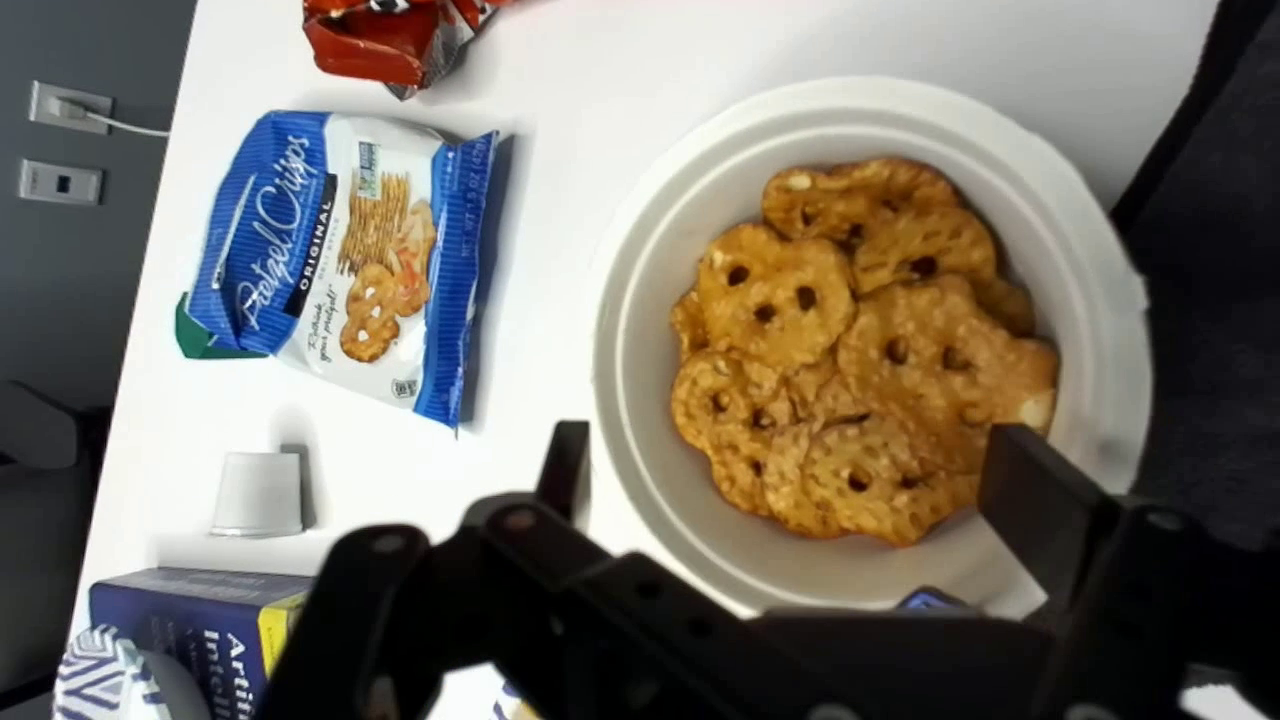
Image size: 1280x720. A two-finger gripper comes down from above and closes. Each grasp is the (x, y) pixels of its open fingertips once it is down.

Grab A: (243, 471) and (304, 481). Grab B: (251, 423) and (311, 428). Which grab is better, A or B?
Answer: A

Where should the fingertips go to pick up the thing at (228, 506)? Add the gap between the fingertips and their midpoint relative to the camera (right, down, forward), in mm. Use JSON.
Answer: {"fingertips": [[265, 415], [283, 566]], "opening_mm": 86, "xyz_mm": [-209, 72, 414]}

